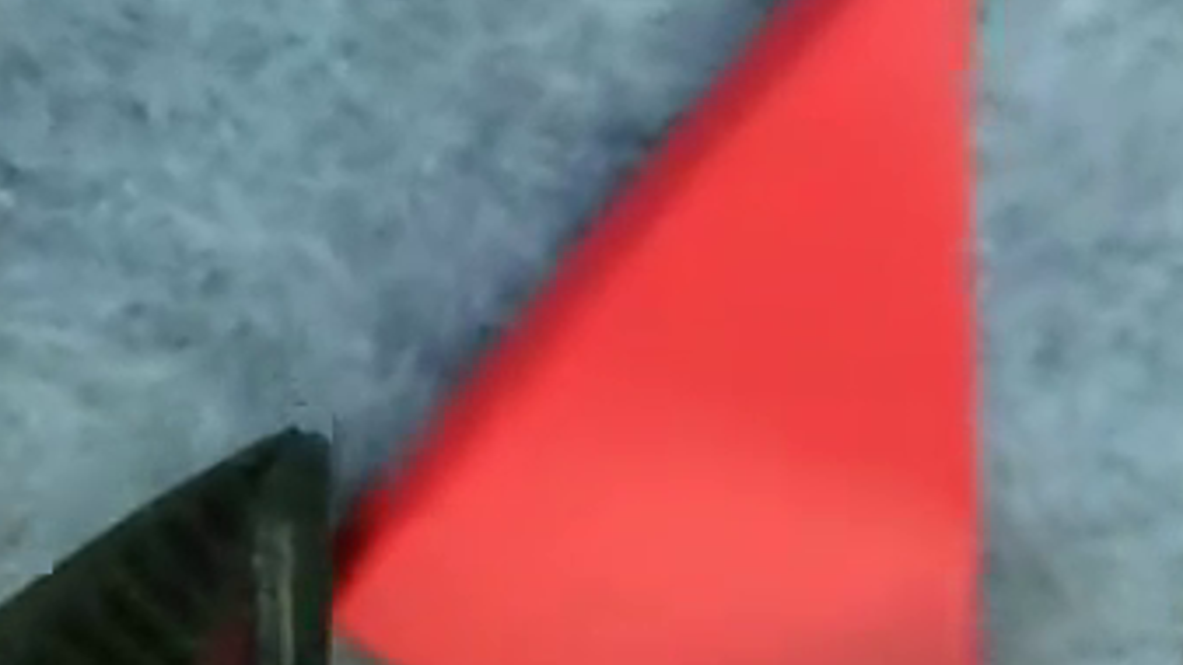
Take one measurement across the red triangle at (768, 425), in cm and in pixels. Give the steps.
Physical size ≈ 3.8 cm
Endpoints: (424, 432), (974, 421)
Size in pixels = √((974 − 424)² + (432 − 421)²) = 550 px
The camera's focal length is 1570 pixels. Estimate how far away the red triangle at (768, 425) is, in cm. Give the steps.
Depth = focal length × physical size / size in pixels = 1570 × 3.8 / 550 = 10.8 cm
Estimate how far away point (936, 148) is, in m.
0.100
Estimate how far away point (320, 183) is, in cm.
11.3
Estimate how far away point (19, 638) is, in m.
0.094
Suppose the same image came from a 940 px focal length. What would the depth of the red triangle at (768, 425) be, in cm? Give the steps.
Depth = focal length × physical size / size in pixels = 940 × 3.8 / 550 = 6.5 cm
